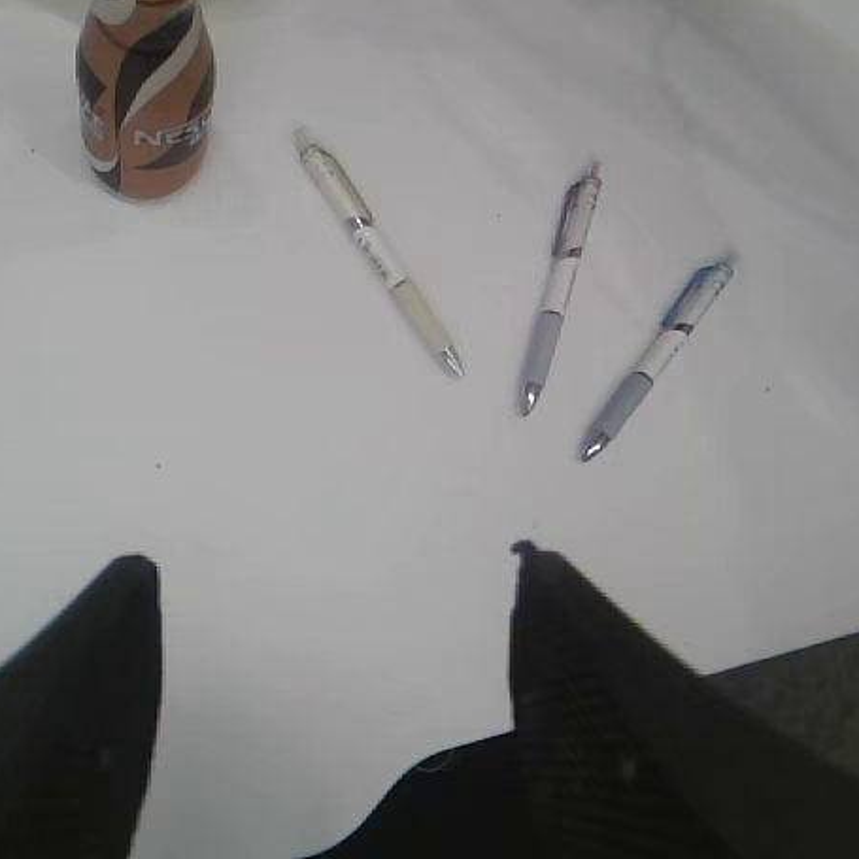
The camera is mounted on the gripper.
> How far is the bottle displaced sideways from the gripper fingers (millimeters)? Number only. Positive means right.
-71
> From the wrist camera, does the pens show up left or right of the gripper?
right
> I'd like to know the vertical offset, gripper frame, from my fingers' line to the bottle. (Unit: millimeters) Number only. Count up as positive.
+51
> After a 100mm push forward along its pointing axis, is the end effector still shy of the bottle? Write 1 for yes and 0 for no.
1
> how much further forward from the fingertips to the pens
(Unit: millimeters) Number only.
346
